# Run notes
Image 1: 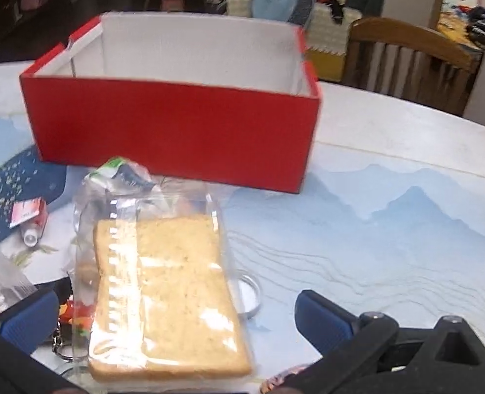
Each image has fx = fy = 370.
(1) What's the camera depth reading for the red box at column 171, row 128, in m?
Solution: about 0.318 m
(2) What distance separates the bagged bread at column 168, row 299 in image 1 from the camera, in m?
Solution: about 0.184 m
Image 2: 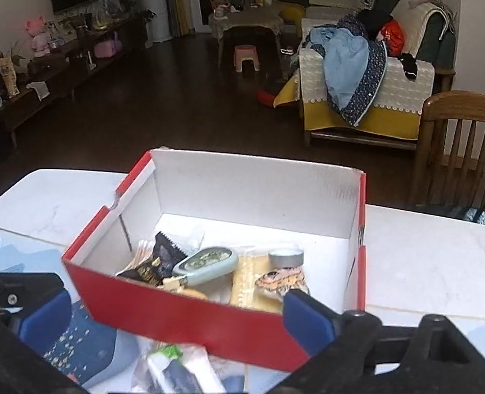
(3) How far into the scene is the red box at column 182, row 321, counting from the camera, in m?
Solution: about 0.316 m
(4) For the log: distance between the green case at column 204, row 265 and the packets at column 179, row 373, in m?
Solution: about 0.126 m
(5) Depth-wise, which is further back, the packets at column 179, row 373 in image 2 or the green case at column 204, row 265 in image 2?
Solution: the green case
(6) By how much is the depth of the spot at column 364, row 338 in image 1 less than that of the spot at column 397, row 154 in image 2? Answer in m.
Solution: 1.893 m
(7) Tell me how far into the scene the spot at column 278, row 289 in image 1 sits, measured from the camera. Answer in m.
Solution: about 0.282 m
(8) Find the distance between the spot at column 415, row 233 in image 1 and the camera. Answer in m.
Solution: about 0.345 m
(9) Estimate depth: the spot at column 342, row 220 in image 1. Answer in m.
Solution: about 0.346 m
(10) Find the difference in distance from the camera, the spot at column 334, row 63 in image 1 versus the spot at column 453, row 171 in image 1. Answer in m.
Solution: about 1.411 m
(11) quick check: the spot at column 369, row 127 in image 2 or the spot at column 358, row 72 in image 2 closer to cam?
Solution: the spot at column 358, row 72 in image 2
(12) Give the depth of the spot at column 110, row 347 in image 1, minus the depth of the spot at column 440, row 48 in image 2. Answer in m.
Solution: -1.425 m
